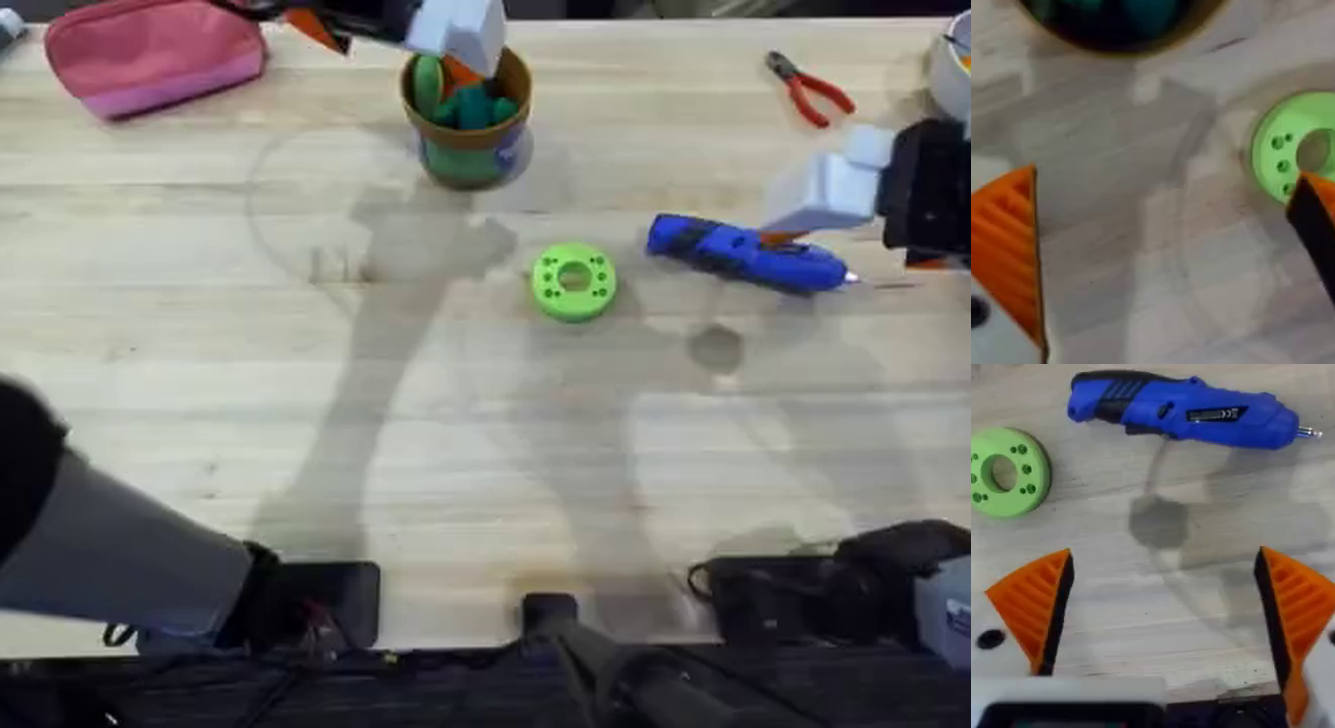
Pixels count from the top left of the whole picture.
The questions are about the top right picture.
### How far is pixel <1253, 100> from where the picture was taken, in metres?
~0.438 metres

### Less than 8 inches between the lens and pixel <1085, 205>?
no

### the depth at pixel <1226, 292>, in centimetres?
~45.1 centimetres

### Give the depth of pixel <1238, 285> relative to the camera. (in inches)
~17.8 inches

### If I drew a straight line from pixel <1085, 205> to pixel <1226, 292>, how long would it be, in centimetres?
~13.8 centimetres

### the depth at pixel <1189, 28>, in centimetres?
~34.9 centimetres

